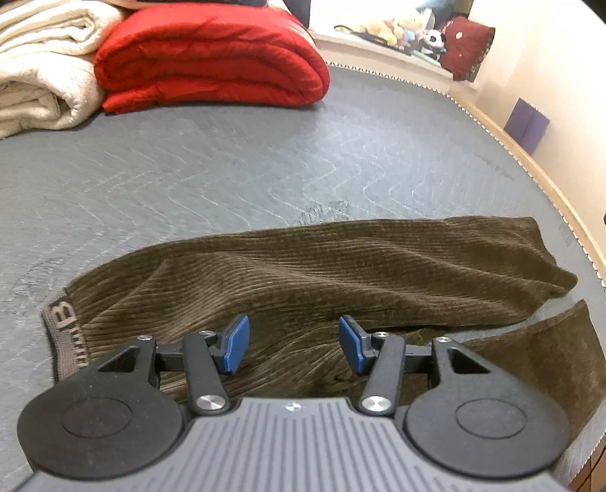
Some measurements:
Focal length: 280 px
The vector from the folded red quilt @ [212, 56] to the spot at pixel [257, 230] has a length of 17.4 inches.
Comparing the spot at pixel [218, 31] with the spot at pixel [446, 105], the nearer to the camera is the spot at pixel [218, 31].
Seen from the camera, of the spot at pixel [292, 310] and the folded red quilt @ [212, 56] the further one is the folded red quilt @ [212, 56].
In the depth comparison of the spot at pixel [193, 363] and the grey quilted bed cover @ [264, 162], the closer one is the spot at pixel [193, 363].
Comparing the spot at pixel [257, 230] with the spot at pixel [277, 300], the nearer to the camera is the spot at pixel [277, 300].
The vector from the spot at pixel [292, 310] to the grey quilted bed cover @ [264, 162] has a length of 12.2 inches.
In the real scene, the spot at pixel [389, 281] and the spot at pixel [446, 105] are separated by 45.7 inches, point to point.
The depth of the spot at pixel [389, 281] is 13.5 inches.
